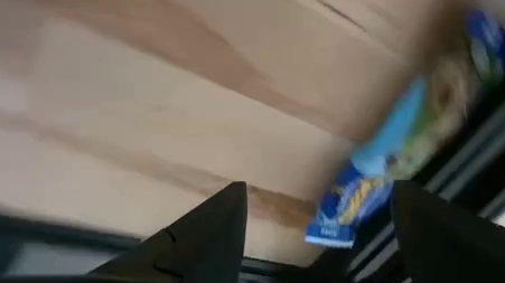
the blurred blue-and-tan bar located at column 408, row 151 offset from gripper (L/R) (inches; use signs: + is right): 1.9
